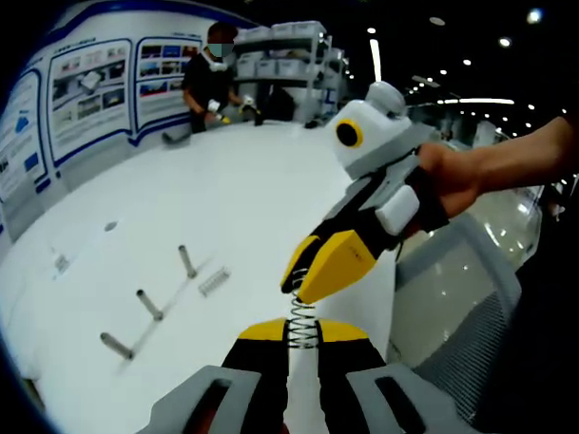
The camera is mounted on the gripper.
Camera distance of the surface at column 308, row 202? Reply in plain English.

That's 18.9 in.

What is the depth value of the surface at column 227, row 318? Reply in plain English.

That's 8.9 in.

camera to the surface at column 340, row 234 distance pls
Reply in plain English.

4.5 in, roughly.

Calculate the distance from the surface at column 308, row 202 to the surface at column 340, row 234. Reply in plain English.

approx 14.5 in

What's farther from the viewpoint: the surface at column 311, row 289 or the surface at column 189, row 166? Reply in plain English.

The farther one is the surface at column 189, row 166.

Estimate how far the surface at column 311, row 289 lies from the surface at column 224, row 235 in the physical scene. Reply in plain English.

Just about 11.2 in.

